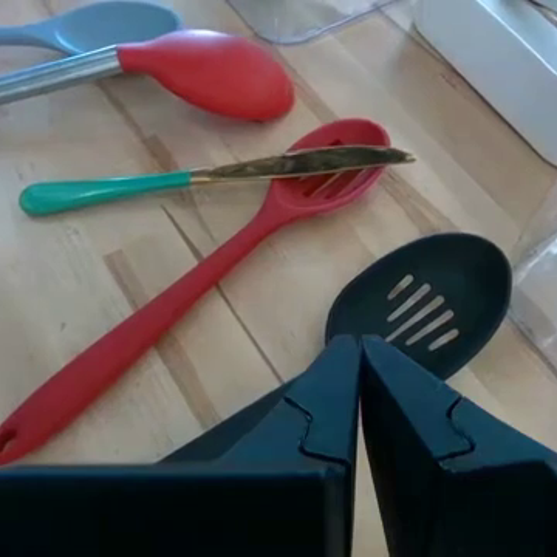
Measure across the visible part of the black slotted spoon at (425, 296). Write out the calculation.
Physical size ≈ 7.7 cm
Edges: (357, 276), (502, 320)
Size in pixels = √((502 - 357)² + (320 - 276)²) = 152 px
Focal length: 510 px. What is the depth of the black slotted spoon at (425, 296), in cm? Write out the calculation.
Depth = focal length × physical size / size in pixels = 510 × 7.7 / 152 = 25.8 cm
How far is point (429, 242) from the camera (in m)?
0.269
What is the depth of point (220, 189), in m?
0.308
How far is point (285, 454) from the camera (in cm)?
6.0
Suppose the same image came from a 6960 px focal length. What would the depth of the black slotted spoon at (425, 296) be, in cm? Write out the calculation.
Depth = focal length × physical size / size in pixels = 6960 × 7.7 / 152 = 352.6 cm
